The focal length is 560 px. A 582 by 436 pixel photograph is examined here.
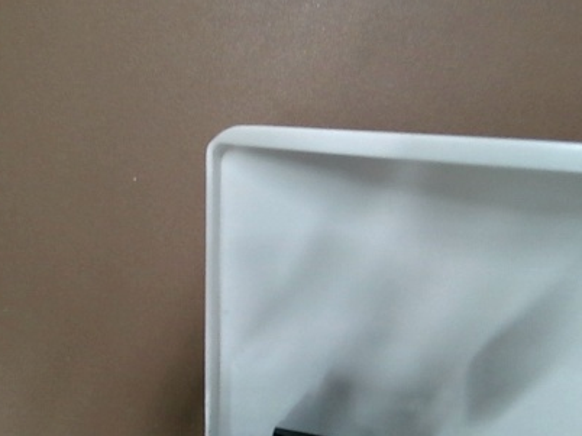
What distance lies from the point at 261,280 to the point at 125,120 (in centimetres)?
12.0

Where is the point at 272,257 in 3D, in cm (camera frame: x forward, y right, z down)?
(14.2, -0.5, 1.0)

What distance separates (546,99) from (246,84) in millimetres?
117

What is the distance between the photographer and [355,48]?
22.0cm

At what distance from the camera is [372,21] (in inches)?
8.58

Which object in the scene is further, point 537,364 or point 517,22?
point 517,22

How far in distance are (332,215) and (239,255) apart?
0.03 metres

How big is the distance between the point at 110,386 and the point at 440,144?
8.07 inches

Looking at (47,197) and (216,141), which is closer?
(216,141)

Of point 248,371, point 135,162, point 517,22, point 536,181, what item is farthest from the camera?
point 135,162

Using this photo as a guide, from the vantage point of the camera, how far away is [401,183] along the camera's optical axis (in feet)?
0.43

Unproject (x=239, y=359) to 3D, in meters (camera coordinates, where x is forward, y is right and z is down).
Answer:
(0.153, -0.014, 0.039)

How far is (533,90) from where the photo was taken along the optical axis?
0.711 ft

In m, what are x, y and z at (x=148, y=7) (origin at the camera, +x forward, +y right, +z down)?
(0.225, -0.055, -0.082)

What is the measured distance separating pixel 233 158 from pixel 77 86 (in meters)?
0.13

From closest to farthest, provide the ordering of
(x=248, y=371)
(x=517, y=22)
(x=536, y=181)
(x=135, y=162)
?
(x=536, y=181), (x=248, y=371), (x=517, y=22), (x=135, y=162)

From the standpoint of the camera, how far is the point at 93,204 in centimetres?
24.0

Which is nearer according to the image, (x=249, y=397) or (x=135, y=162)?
(x=249, y=397)

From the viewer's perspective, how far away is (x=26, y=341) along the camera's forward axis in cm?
25.4

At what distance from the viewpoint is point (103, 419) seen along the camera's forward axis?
25.8 centimetres

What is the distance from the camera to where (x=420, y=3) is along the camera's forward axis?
215 mm

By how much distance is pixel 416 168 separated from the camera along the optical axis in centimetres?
13.0

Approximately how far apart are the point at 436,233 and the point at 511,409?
0.06 m
